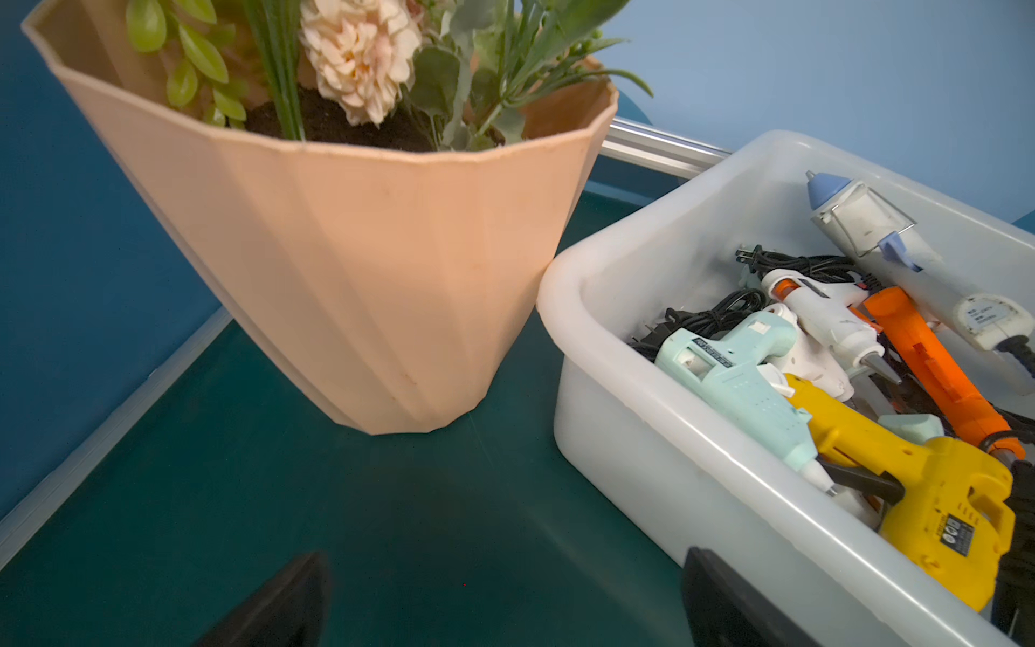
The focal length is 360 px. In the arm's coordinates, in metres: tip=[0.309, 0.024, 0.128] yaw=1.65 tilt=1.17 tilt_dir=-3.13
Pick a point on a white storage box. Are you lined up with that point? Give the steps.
White storage box: at (637, 459)
Going straight down, the gripper lands at: (475, 611)
Gap right in the image ≈ 0.071 m
Gap up in the image ≈ 0.053 m
Image right, in the arm's axes = (cos(yaw), sin(yaw)) = (cos(1.65), sin(1.65)) = (-0.079, 0.997)
Image up, in the arm's axes = (-sin(yaw), cos(yaw)) = (-0.997, -0.079)
Move = gap right · image right + gap up · image up = 0.071 · (-0.079, 0.997) + 0.053 · (-0.997, -0.079) = (-0.058, 0.067) m
Target = tip + move = (0.309, 0.024) + (-0.058, 0.067) = (0.251, 0.091) m
Length of the move = √((-0.058)² + 0.067²) = 0.089 m
Lined up (within 0.02 m)? 0.089 ≥ 0.02, so no
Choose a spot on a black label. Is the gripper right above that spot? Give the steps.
Black label: at (698, 340)
Going straight down, the gripper lands at: (475, 611)
Gap right in the image ≈ 0.124 m
Gap up in the image ≈ 0.125 m
Image right, in the arm's axes = (cos(yaw), sin(yaw)) = (cos(1.65), sin(1.65)) = (-0.079, 0.997)
Image up, in the arm's axes = (-sin(yaw), cos(yaw)) = (-0.997, -0.079)
Move = gap right · image right + gap up · image up = 0.124 · (-0.079, 0.997) + 0.125 · (-0.997, -0.079) = (-0.134, 0.114) m
Target = tip + move = (0.309, 0.024) + (-0.134, 0.114) = (0.175, 0.138) m
Length of the move = √((-0.134)² + 0.114²) = 0.176 m
Lined up (within 0.02 m)? 0.176 ≥ 0.02, so no
